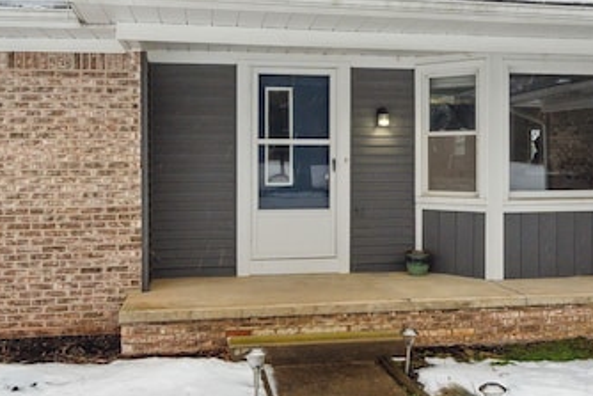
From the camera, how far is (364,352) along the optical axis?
5055mm

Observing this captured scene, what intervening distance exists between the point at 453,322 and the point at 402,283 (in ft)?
2.40

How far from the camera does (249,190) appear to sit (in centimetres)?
650

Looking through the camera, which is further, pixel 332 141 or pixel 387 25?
pixel 332 141

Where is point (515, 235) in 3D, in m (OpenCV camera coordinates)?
(2.05, 0.35, 6.16)

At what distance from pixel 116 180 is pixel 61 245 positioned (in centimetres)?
71

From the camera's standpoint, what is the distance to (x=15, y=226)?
5670mm

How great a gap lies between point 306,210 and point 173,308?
1.87m

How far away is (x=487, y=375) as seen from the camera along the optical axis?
15.5ft

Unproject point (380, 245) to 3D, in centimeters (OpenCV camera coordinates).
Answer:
(85, 48, 669)

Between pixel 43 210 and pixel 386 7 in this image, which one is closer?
pixel 386 7

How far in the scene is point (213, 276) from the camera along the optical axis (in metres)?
6.51

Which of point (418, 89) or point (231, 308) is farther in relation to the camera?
point (418, 89)

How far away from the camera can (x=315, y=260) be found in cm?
662

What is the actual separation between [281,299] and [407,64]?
8.89ft

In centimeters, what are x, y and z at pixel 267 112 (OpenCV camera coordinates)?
(-28, -83, 653)

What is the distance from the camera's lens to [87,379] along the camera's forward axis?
4796mm

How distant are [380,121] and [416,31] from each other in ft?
4.59

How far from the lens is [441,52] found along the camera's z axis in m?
5.88

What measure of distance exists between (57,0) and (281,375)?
126 inches

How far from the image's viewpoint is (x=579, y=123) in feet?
20.5
